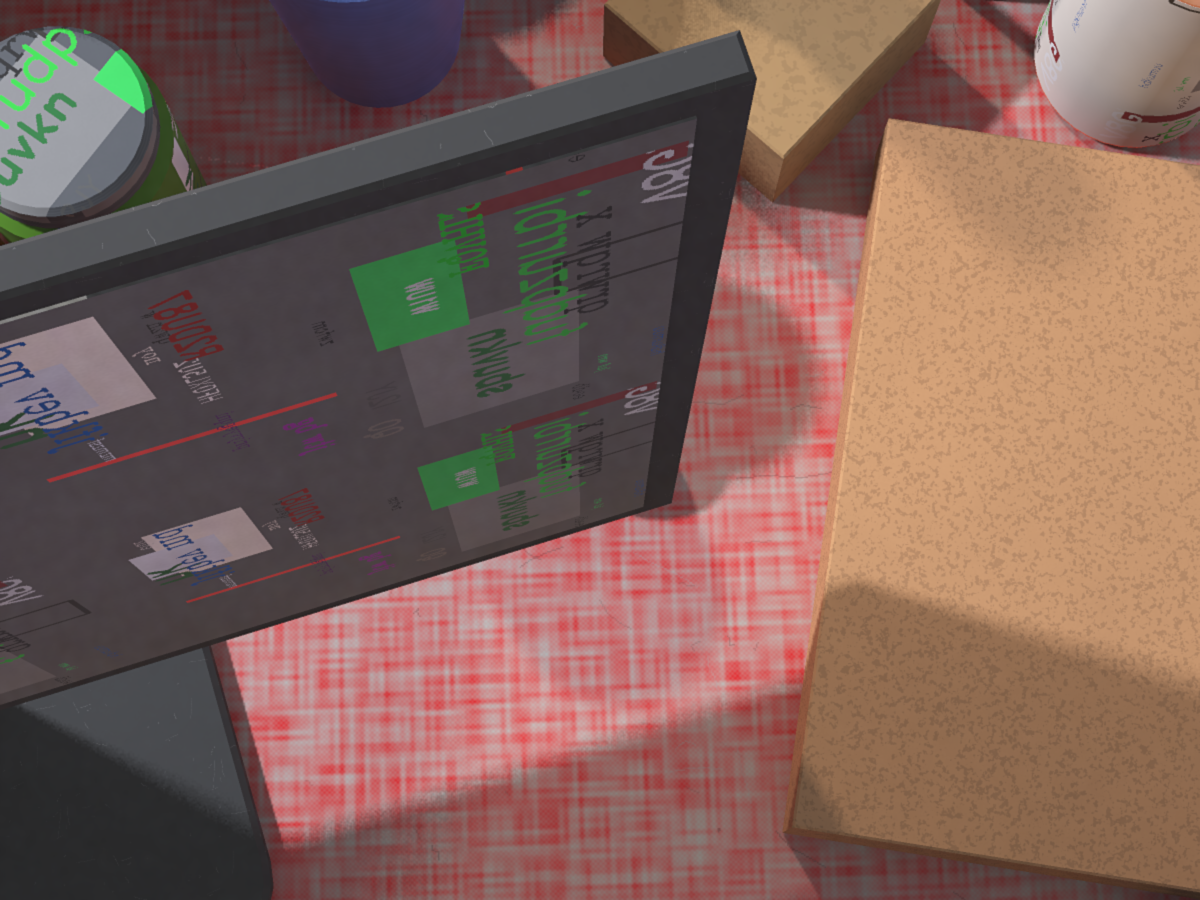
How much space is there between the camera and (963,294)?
2.342ft

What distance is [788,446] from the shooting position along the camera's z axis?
739mm

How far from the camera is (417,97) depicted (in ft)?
2.502

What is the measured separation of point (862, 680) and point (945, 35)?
9.27 inches

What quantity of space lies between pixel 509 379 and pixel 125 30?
0.380 meters

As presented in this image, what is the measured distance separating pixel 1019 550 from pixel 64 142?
316mm

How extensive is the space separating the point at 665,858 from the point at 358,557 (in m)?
0.193

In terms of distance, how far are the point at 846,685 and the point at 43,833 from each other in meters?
0.257

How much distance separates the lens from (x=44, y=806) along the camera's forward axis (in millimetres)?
701

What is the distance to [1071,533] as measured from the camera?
2.286 ft

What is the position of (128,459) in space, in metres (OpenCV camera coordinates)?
(-0.088, 0.002, 0.414)

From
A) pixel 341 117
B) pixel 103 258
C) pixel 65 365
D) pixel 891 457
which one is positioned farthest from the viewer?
pixel 341 117

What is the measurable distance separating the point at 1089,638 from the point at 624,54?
248 mm

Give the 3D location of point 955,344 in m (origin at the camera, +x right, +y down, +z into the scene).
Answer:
(0.114, -0.034, 0.710)

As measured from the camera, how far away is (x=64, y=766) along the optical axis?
70.4 cm

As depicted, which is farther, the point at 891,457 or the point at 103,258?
the point at 891,457

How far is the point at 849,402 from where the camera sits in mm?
708

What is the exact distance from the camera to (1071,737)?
2.240 feet

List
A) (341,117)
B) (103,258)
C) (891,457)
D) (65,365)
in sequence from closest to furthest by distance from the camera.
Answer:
(103,258) → (65,365) → (891,457) → (341,117)

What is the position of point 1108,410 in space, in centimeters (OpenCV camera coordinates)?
(16.2, -1.3, 70.6)

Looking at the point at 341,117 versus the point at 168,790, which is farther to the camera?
the point at 341,117

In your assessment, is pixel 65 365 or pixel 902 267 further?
pixel 902 267

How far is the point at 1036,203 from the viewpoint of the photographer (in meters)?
0.721
